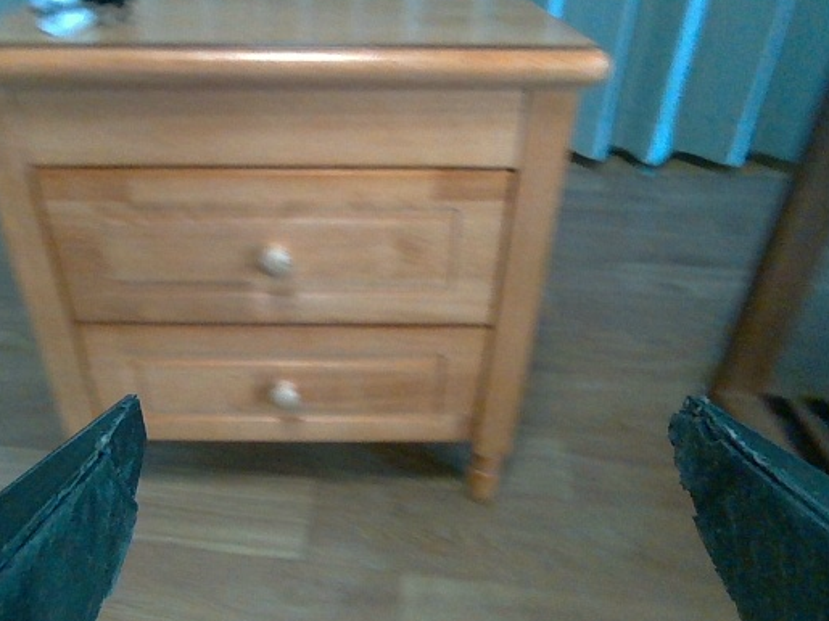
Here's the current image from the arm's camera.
<question>right shift needed to reach the round knob at (274, 259)?</question>
<answer>No.</answer>
<question>Along the gripper's forward direction, how far do the fingertips have left to the round knob at (274, 259), in mm?</question>
<answer>Around 377 millimeters.</answer>
